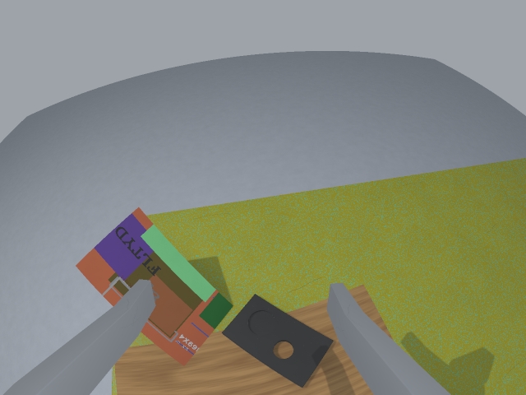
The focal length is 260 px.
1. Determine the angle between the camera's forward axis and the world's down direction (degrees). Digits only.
46
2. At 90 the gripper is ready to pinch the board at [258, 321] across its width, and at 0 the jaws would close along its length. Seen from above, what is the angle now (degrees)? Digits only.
37
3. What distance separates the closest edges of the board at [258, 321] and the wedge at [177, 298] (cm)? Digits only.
1.2
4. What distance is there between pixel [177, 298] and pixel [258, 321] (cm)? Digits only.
9.6
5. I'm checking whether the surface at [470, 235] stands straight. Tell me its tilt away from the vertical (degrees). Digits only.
90
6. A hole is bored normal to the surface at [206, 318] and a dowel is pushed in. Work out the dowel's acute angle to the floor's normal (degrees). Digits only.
45
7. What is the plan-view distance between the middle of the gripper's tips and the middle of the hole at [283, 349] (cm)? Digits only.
2.6
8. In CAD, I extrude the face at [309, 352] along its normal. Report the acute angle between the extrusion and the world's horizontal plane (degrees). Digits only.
90
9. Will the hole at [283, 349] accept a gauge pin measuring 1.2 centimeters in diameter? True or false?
true
